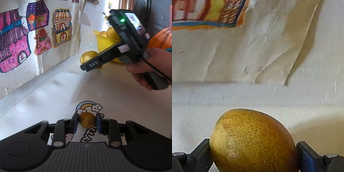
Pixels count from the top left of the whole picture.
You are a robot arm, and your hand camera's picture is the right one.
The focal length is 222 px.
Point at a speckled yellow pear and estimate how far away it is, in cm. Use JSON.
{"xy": [254, 155], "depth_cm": 11.1}
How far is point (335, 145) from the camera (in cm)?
20.9
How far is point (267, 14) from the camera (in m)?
0.15
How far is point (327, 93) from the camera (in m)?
0.23
